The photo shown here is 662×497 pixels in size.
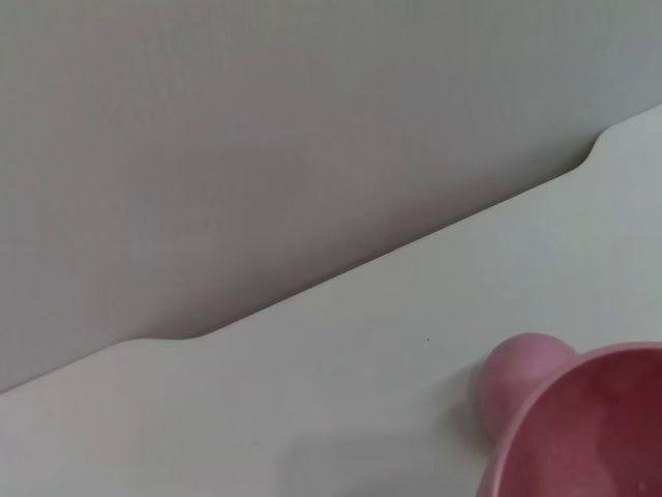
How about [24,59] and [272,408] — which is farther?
[272,408]

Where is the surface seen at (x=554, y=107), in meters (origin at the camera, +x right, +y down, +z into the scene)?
(0.171, -0.107, 0.470)

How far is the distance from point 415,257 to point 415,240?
0.017m

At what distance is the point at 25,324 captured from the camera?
375 mm

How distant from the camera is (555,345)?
341 mm

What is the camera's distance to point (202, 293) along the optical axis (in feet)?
1.409

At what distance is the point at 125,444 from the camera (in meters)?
0.382

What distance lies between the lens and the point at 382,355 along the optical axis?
1.322 feet

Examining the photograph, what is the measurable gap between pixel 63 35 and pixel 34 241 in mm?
118

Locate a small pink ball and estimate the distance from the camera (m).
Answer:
[523, 378], 0.328 m

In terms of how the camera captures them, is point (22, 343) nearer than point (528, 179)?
Yes

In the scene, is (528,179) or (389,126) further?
(528,179)

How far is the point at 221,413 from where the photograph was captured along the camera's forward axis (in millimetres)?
389

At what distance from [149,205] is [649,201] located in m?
0.353

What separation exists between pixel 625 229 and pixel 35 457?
1.364 feet

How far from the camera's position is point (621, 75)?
479mm

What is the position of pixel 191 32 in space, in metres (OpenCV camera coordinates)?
(-0.061, -0.101, 0.293)

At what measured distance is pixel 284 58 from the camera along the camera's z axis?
0.327 metres
